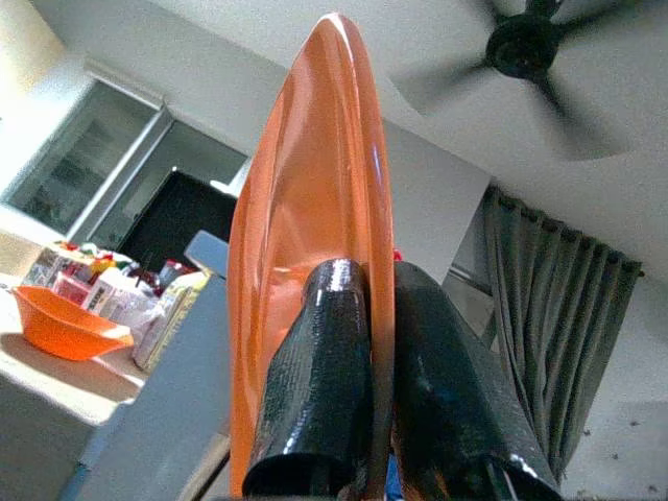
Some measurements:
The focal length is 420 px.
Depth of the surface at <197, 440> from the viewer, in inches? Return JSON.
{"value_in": 16.3}
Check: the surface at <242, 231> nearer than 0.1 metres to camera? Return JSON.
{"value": false}
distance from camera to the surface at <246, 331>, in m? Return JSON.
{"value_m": 0.173}
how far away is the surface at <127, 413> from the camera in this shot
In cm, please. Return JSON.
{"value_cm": 41.5}
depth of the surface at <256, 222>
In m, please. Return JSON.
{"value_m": 0.196}
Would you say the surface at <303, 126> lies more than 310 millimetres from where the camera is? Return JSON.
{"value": false}
